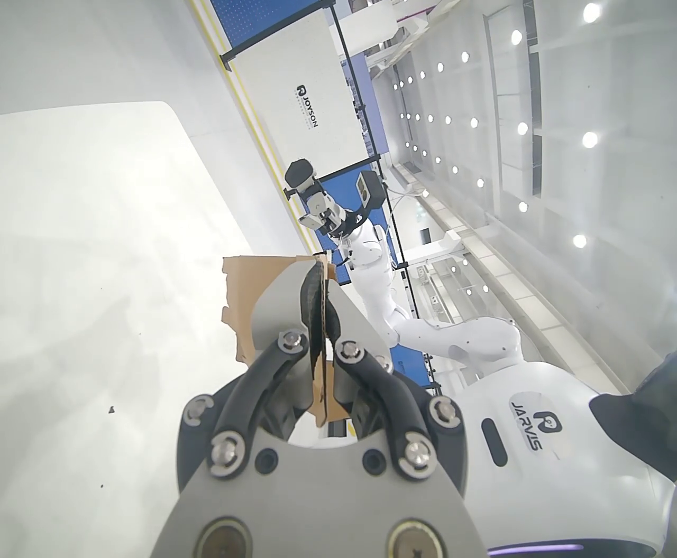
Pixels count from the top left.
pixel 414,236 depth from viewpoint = 6.71 meters.
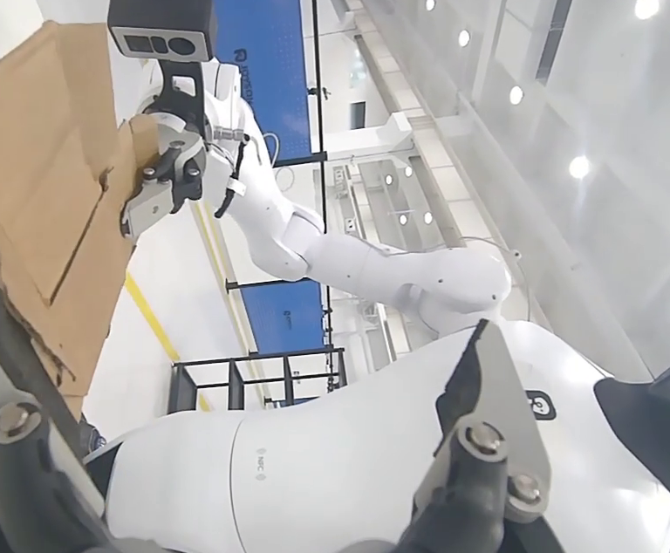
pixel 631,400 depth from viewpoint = 0.47 meters.
